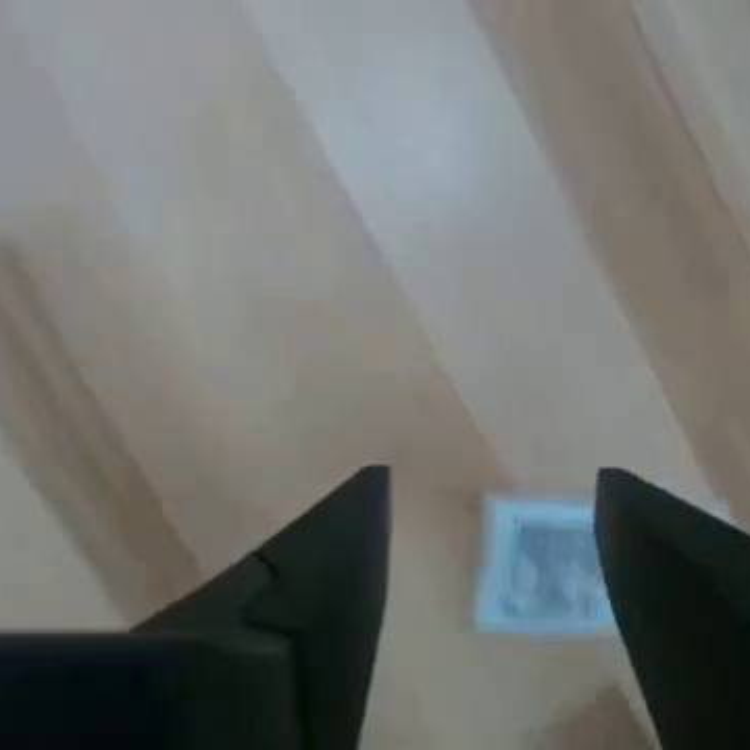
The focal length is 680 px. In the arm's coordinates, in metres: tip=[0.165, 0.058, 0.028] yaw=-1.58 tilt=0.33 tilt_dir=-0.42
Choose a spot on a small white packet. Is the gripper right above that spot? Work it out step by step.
Small white packet: pixel (542, 596)
Spot straight below the gripper: (445, 438)
Gap right in the picture ≈ 0.024 m
Gap up in the picture ≈ -0.039 m
Picture right, in the arm's axes = (cos(yaw), sin(yaw)) = (cos(-1.58), sin(-1.58)) = (-0.009, -1.000)
Picture up, in the arm's axes = (-sin(yaw), cos(yaw)) = (1.000, -0.009)
Move = gap right × picture right + gap up × picture up = 0.024 × (-0.009, -1.000) + (-0.039) × (1.000, -0.009) = (-0.039, -0.024) m
Goal = tip + move = (0.165, 0.058) + (-0.039, -0.024) = (0.126, 0.034) m
Length of the move = √((-0.039)² + (-0.024)²) = 0.046 m
Lined up (within 0.02 m)? 0.046 ≥ 0.02, so no
